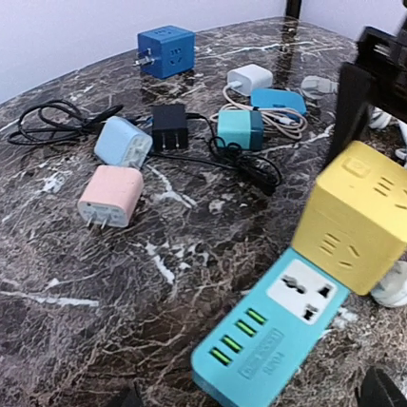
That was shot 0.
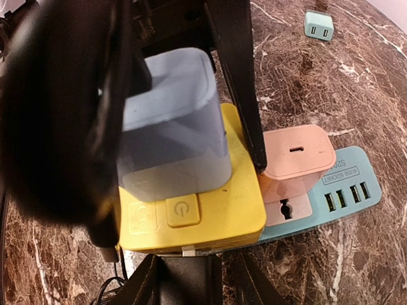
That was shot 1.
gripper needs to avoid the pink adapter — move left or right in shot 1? left
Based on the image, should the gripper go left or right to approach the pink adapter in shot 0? left
